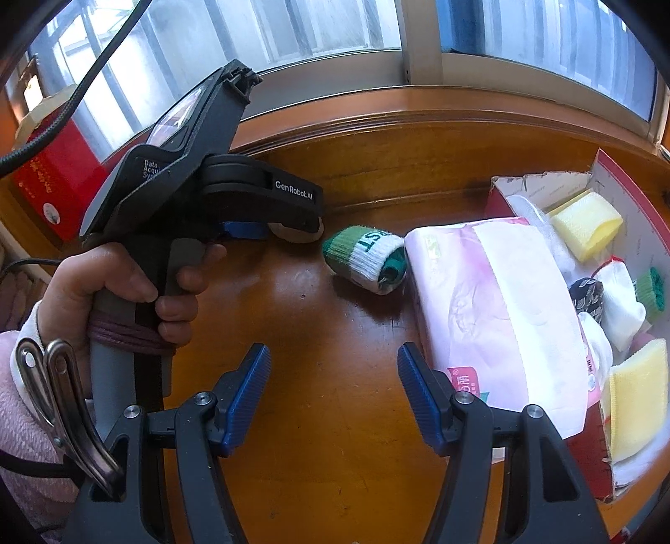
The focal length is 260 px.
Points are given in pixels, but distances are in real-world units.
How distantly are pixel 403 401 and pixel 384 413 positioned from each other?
0.053 ft

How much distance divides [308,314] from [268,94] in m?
0.295

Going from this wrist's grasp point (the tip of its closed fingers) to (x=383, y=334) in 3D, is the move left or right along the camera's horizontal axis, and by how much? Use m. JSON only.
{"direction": "right", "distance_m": 0.035}

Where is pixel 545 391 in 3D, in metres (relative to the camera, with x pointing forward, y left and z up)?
(0.088, -0.105, -0.056)

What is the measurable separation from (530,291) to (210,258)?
19.1 centimetres

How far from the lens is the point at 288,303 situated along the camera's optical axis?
8.90 inches

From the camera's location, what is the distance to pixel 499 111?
0.197 metres

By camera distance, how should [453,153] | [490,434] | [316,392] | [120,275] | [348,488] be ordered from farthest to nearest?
[453,153] > [316,392] > [348,488] > [120,275] > [490,434]

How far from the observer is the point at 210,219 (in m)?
0.127

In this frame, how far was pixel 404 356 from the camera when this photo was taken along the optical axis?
0.108 metres

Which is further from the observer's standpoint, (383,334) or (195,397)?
(383,334)

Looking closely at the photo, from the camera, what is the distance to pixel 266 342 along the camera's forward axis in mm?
209

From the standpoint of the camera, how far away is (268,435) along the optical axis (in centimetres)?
16.4

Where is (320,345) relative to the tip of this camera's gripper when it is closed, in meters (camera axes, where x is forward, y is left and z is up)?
(0.069, 0.014, -0.014)

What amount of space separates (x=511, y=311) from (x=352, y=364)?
0.119m

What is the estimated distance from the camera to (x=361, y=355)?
0.616ft

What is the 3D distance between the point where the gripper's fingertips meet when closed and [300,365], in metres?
0.076

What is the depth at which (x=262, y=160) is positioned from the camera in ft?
0.749

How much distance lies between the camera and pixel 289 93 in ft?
0.901

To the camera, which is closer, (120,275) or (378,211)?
(120,275)

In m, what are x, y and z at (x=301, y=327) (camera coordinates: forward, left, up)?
(0.210, 0.029, -0.039)

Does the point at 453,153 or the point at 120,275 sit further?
the point at 453,153

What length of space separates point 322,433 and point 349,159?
242mm

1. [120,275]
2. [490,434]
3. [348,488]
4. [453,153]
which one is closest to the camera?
[490,434]

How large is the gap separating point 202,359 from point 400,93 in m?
0.372

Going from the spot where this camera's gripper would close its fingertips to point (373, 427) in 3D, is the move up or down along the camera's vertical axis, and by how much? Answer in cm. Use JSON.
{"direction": "down", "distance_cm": 6.5}

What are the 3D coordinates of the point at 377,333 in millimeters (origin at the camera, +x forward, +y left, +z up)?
(195, -31, -41)
